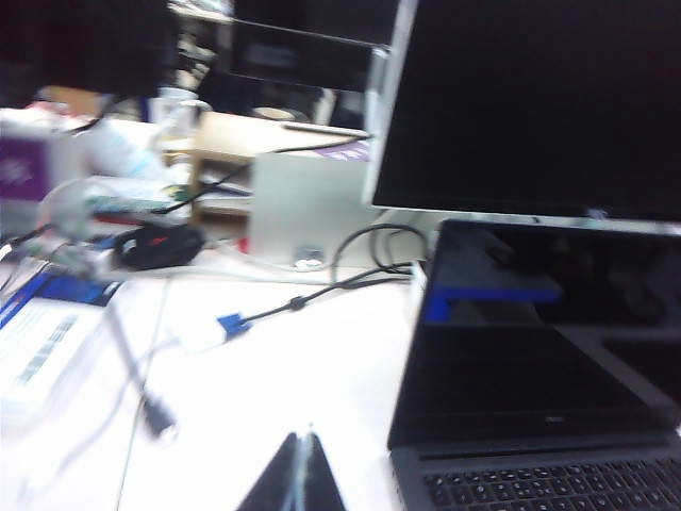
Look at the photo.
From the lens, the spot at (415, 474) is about 0.408 m away.
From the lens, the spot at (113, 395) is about 0.445 m away.
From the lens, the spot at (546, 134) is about 0.474 m away.
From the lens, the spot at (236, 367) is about 0.501 m away.
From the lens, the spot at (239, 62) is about 0.714 m away.
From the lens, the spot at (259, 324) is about 0.569 m away.
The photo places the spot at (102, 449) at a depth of 0.398 m.
